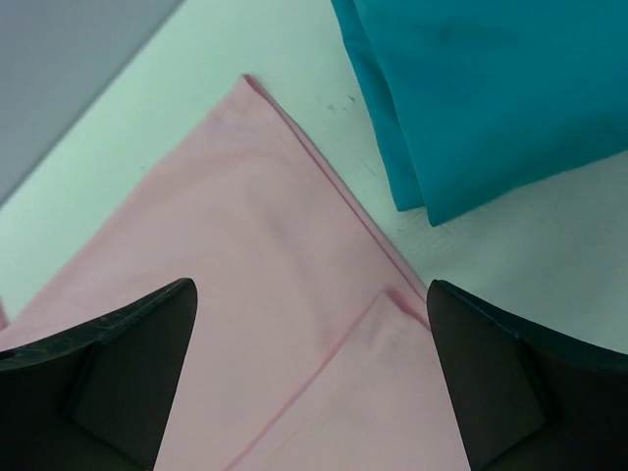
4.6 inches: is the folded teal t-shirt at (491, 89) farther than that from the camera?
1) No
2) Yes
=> 2
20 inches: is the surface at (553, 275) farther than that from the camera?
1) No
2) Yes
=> 1
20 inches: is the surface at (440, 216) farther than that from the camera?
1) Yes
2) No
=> 2
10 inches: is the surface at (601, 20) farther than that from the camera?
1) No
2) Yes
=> 1
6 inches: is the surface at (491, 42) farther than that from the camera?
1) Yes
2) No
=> 1
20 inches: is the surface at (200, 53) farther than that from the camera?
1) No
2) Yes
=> 1
